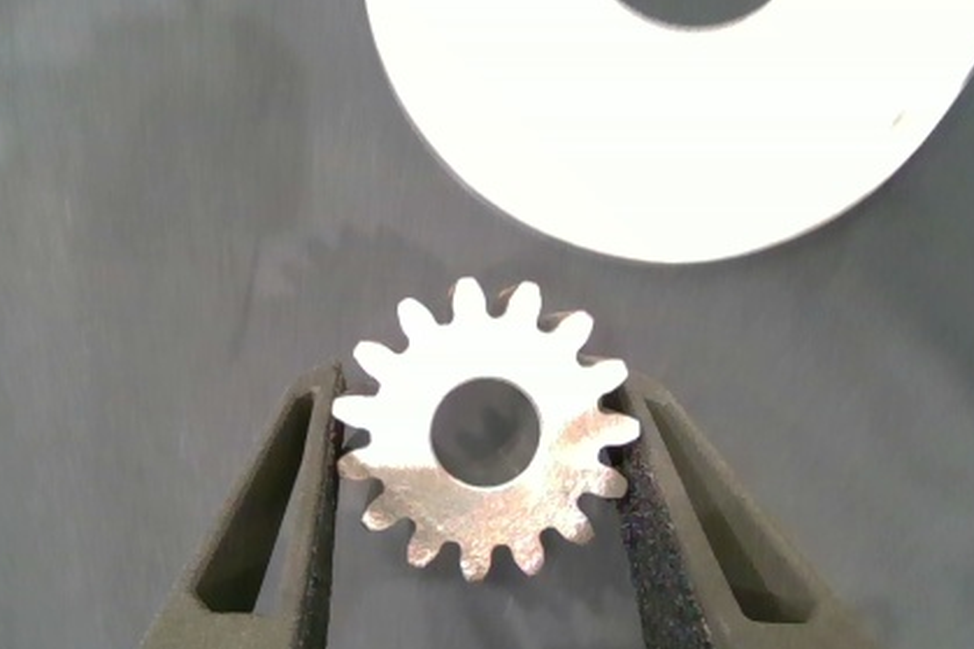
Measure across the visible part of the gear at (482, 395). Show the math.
True size ≈ 3.6 cm
Edges: (468, 279), (501, 544)
Apparent size = sqrt((501 - 468)^2 + (544 - 279)^2) = 267 px
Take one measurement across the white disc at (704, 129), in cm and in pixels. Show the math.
True size ≈ 11.2 cm
Edges: (419, 129), (930, 129)
Apparent size = 930 - 419 = 511 px
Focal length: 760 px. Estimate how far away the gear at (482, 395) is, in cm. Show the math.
Depth = focal length * true size / apparent size = 760 * 3.6 / 267 = 10.2 cm
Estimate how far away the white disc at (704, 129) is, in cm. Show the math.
Depth = focal length * true size / apparent size = 760 * 11.2 / 511 = 16.7 cm
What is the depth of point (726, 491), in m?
0.093
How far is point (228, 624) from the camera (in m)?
0.074
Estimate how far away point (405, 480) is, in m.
0.103
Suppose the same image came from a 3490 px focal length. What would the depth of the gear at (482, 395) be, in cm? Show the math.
Depth = focal length * true size / apparent size = 3490 * 3.6 / 267 = 47.1 cm
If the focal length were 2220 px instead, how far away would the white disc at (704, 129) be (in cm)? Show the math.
Depth = focal length * true size / apparent size = 2220 * 11.2 / 511 = 48.7 cm
